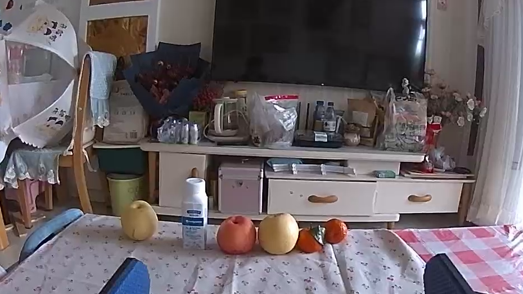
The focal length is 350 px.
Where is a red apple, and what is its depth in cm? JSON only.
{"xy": [236, 234], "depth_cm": 63.0}
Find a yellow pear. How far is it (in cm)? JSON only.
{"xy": [139, 220], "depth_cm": 64.1}
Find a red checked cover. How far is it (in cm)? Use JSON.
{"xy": [512, 270], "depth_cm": 58.6}
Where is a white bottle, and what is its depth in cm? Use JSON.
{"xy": [195, 214], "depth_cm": 63.6}
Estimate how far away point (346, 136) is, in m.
1.841
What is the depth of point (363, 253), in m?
0.675
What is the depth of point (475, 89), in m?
1.959
